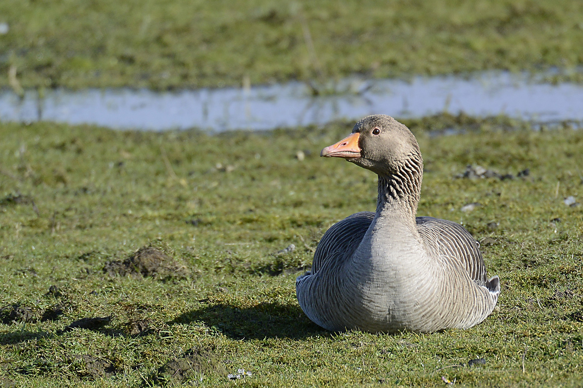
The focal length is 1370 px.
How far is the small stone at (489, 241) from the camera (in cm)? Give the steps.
Edges: (480, 244), (497, 240)
Actual size ~ 23.0 cm
Size in pixels = sqrt((497 - 480)**2 + (244 - 240)**2) = 17 px
Depth = focal length * actual size / size in pixels = 1370 * 23.0 / 17 = 1853.5 cm
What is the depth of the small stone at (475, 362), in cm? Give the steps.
Edges: (468, 363), (485, 360)
Actual size ~ 14.3 cm
Size in pixels = sqrt((485 - 468)**2 + (363 - 360)**2) = 17 px
Depth = focal length * actual size / size in pixels = 1370 * 14.3 / 17 = 1152.4 cm
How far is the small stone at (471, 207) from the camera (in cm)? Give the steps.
Edges: (460, 210), (480, 203)
Actual size ~ 33.3 cm
Size in pixels = sqrt((480 - 460)**2 + (210 - 203)**2) = 21 px
Depth = focal length * actual size / size in pixels = 1370 * 33.3 / 21 = 2172.4 cm
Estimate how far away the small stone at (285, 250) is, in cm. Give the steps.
Edges: (273, 254), (293, 244)
Actual size ~ 31.9 cm
Size in pixels = sqrt((293 - 273)**2 + (254 - 244)**2) = 22 px
Depth = focal length * actual size / size in pixels = 1370 * 31.9 / 22 = 1986.5 cm
